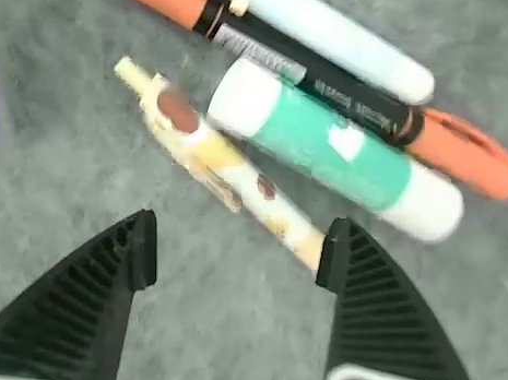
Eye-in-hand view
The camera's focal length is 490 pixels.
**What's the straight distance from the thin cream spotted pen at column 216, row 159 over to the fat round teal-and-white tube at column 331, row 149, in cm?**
About 3.4 cm.

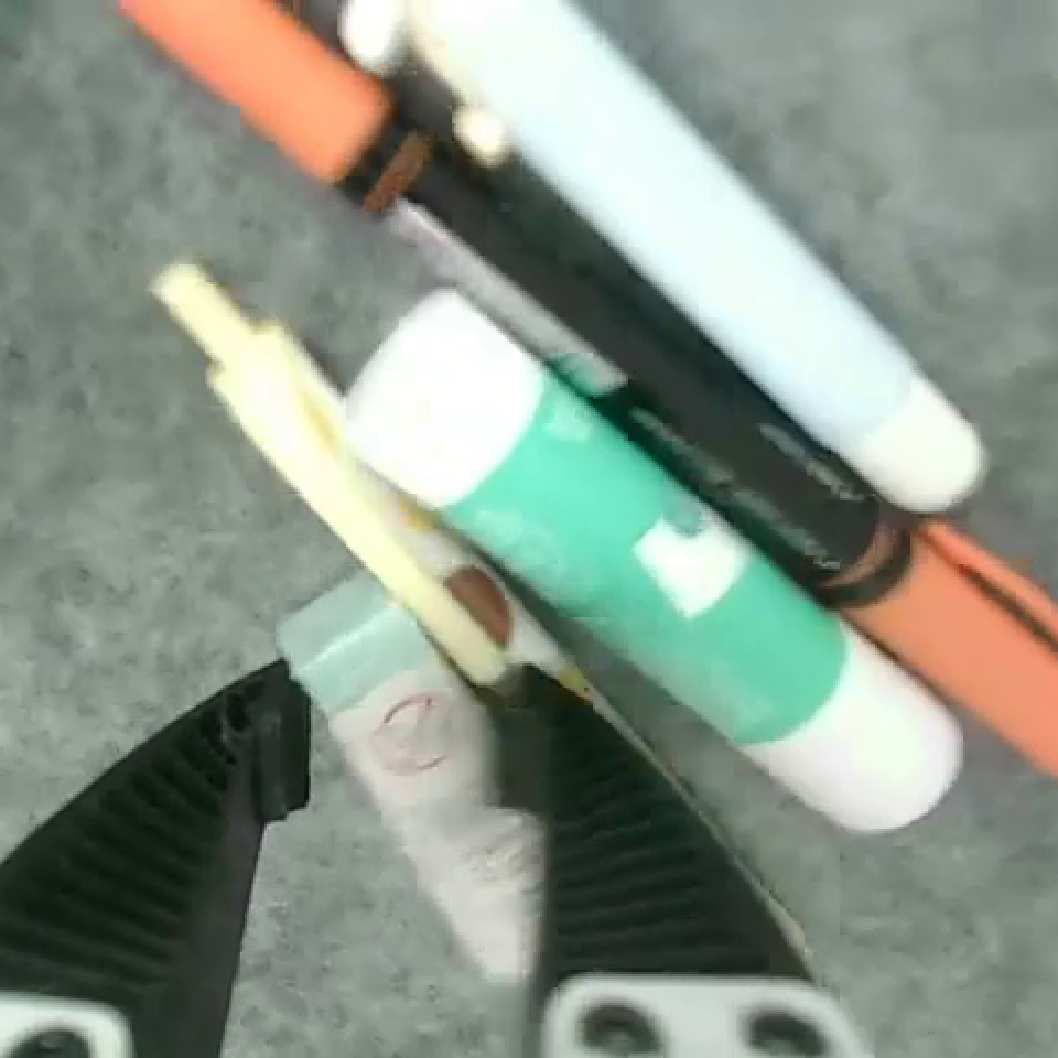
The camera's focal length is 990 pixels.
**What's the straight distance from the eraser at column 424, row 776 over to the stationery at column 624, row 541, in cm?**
About 4.0 cm.

